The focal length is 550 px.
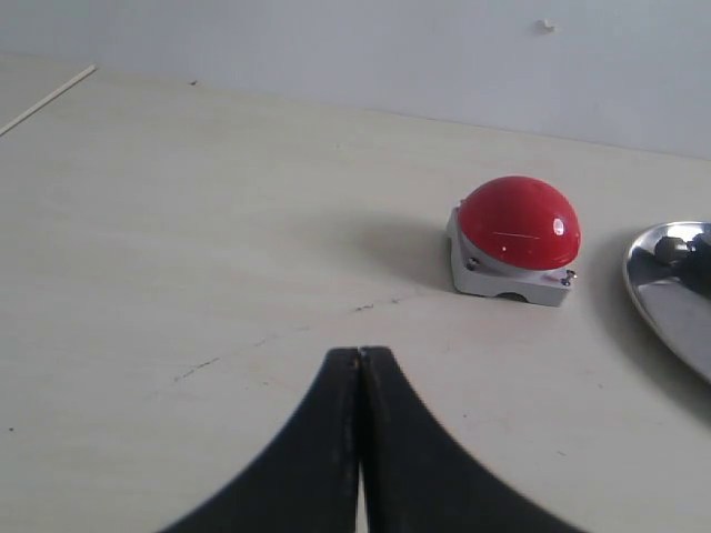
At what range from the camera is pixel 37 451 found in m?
0.273

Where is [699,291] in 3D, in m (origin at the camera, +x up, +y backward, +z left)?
(-0.039, -0.429, -0.269)

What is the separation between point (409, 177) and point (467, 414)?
0.276 meters

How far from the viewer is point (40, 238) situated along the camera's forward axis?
1.331 feet

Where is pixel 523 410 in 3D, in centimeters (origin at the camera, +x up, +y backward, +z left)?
(-9.9, -32.4, -10.0)

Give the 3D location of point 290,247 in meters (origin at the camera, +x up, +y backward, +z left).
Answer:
(-0.004, -0.428, 0.049)

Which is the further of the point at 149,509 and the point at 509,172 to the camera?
the point at 509,172

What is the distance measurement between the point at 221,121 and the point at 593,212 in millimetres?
392

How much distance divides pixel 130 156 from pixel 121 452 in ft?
1.042

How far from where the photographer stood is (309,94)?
666 mm

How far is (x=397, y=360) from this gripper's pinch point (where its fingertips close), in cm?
23.0

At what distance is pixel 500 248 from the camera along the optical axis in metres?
0.374

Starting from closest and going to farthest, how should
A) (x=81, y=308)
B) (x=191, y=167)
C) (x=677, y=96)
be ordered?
(x=81, y=308) < (x=191, y=167) < (x=677, y=96)

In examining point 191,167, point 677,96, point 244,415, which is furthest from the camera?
point 677,96

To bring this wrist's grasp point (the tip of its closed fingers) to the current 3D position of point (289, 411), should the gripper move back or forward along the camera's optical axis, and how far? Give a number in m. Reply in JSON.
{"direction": "forward", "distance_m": 0.187}

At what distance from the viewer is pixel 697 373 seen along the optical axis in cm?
35.3

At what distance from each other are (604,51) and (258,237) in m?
0.425

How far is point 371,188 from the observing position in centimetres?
51.4

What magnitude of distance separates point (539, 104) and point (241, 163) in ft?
1.147

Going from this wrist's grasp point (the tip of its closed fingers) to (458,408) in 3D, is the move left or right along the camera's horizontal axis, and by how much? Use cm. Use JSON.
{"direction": "right", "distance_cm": 6.0}

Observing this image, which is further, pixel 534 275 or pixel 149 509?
pixel 534 275

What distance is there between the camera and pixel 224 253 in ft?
1.357

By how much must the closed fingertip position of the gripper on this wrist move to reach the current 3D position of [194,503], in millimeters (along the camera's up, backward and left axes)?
(-92, -141, 77)

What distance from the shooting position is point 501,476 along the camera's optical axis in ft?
0.946

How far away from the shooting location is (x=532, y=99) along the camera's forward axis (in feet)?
2.071

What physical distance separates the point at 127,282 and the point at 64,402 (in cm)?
9.9

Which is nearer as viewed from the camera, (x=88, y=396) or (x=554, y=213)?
(x=88, y=396)
